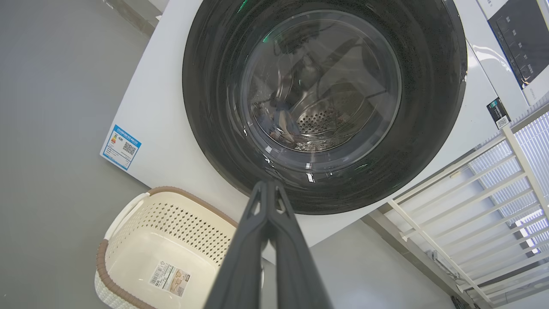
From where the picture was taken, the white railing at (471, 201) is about 42.3 in away.
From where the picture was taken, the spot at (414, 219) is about 47.2 in away.
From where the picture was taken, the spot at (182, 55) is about 13.8 in away.
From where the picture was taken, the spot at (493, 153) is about 38.3 in away.
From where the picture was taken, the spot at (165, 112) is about 16.1 in away.
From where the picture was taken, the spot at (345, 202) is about 17.1 in away.
